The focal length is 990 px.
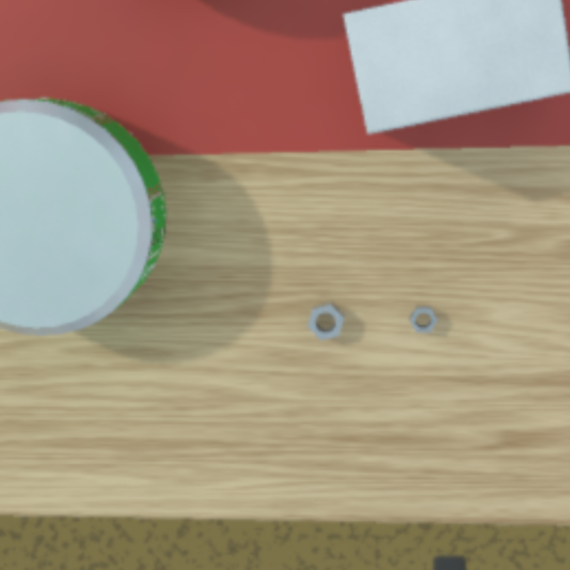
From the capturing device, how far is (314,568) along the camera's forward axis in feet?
4.508

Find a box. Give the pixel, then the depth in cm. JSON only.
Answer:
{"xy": [460, 51], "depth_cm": 32.3}

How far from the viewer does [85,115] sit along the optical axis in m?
0.356

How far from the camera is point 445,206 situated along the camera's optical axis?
15.04 inches

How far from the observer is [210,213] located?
0.390m

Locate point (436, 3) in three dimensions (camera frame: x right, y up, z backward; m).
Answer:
(0.049, 0.091, -0.320)

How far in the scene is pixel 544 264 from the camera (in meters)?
0.383

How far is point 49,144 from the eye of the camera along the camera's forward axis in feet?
1.164

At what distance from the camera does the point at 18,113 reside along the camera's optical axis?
13.92 inches

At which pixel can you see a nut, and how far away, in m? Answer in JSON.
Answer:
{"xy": [420, 310], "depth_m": 0.386}

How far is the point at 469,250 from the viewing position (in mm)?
384

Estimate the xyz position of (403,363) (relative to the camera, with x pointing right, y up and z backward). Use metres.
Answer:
(0.048, -0.032, -0.396)

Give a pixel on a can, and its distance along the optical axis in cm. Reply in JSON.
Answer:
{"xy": [38, 215], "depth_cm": 36.0}
